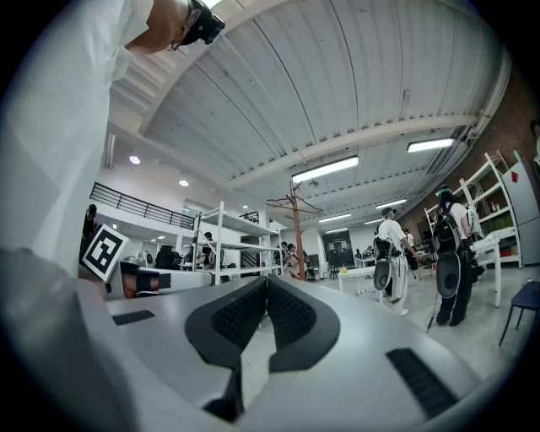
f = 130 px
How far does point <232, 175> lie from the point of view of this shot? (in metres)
It's about 2.73 m away.

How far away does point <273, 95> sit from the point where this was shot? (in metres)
I'd say 1.24 m.

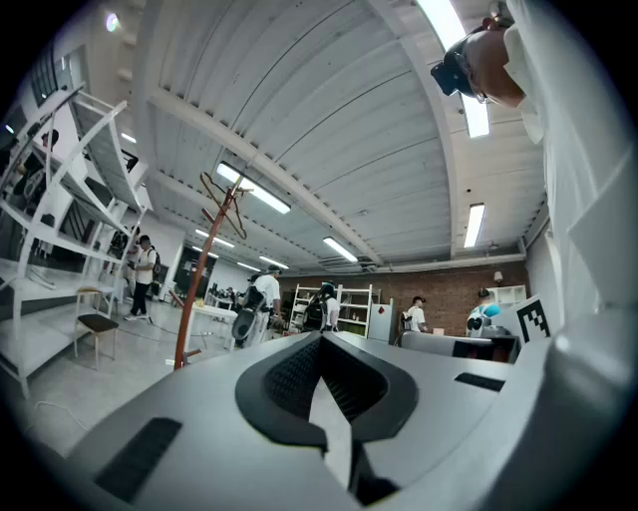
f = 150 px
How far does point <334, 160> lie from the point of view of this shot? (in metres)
It's about 1.75 m away.

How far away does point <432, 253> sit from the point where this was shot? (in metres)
I'd say 3.45 m.

